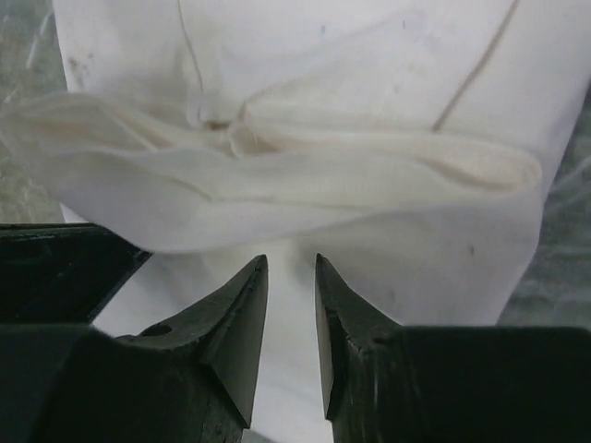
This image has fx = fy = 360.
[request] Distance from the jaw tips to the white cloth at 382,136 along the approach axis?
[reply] 2.9 centimeters
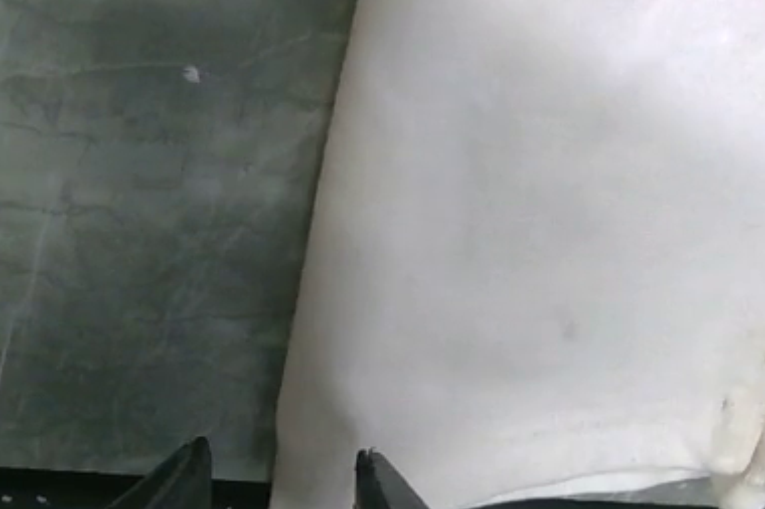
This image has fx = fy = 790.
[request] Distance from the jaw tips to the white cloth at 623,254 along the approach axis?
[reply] 4.7 centimeters
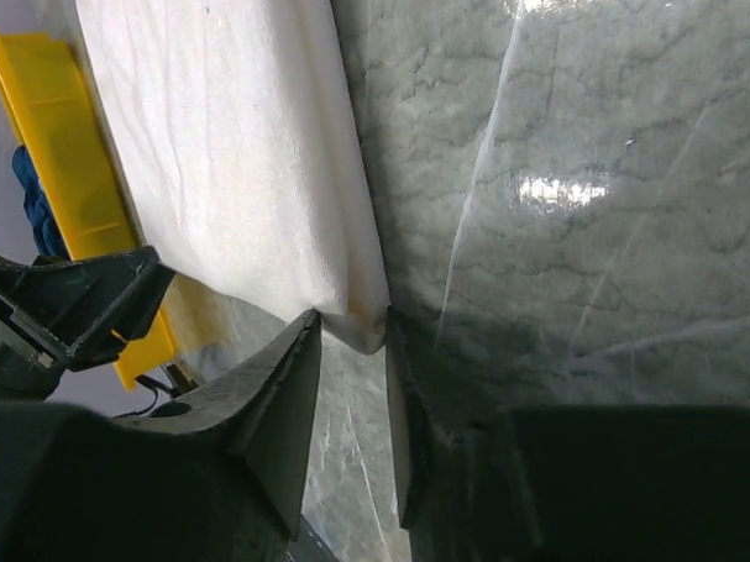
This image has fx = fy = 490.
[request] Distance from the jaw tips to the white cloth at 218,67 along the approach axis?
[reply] 6.3 centimeters
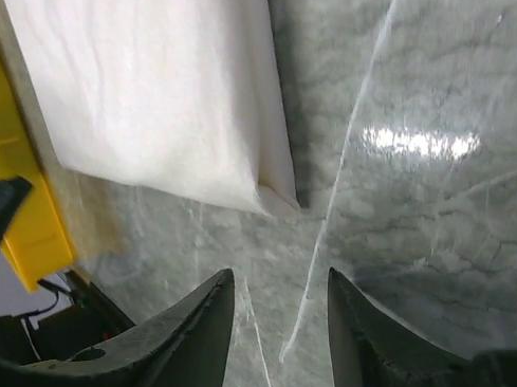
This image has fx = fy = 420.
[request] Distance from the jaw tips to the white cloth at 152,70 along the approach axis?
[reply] 6.3 centimeters
